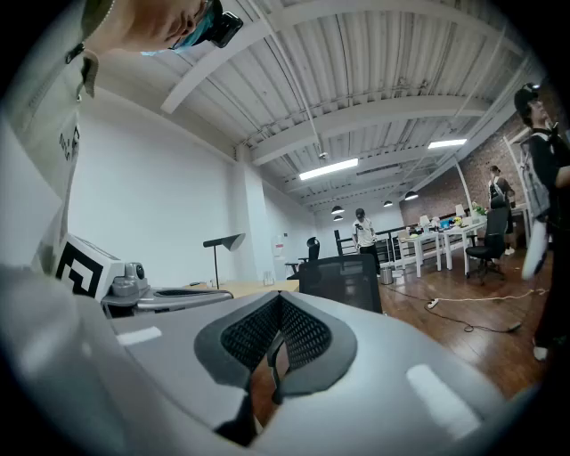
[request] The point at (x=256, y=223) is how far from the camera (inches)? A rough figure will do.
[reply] 81 in.
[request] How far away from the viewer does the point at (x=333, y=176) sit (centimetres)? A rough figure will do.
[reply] 360 cm.
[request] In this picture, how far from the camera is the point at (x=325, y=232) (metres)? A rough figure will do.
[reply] 5.13 m.
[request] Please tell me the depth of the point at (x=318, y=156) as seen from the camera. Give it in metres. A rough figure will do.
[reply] 2.94 m.
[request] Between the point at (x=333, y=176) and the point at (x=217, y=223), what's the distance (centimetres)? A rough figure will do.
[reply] 330 cm.
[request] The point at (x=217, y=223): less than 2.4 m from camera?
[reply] Yes.
